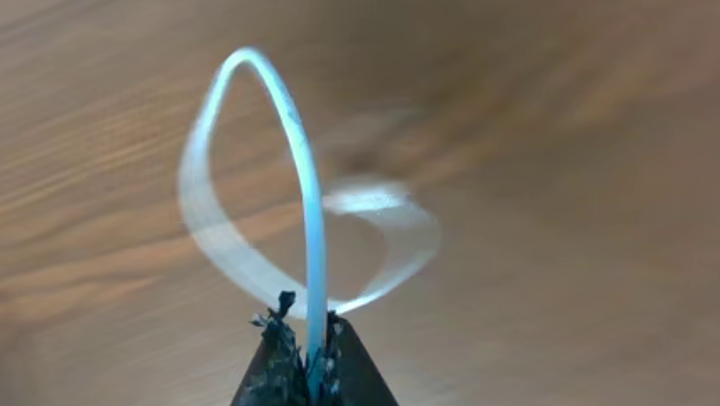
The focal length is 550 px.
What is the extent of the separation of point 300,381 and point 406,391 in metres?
0.242

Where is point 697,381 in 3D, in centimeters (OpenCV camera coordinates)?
(16.6, 8.8, 29.6)

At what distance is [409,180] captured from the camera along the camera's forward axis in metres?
0.323

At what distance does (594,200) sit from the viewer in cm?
31.4

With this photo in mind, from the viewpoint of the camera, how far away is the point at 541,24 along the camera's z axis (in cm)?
33.3

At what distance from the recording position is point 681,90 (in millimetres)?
320

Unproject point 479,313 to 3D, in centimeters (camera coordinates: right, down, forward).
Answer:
(6.3, 5.9, 30.9)

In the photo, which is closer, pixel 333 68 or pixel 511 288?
pixel 511 288

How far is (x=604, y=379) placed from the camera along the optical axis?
30.0cm

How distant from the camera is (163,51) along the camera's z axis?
1.149ft

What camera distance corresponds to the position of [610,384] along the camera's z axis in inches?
11.76

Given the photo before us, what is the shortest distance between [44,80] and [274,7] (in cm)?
16.9

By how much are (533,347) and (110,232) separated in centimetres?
25.5

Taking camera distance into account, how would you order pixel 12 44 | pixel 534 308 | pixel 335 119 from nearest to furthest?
pixel 534 308, pixel 335 119, pixel 12 44

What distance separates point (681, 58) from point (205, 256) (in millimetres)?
296

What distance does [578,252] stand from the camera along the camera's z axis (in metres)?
0.310

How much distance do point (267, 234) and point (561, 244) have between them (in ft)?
0.537

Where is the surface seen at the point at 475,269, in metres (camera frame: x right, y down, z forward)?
(0.062, 0.036, 0.313)

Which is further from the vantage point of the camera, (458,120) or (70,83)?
(70,83)

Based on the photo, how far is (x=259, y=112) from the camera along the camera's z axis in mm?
338

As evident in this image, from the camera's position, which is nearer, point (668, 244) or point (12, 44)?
point (668, 244)

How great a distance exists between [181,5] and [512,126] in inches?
8.99

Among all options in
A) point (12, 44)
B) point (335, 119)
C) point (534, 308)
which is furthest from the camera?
point (12, 44)
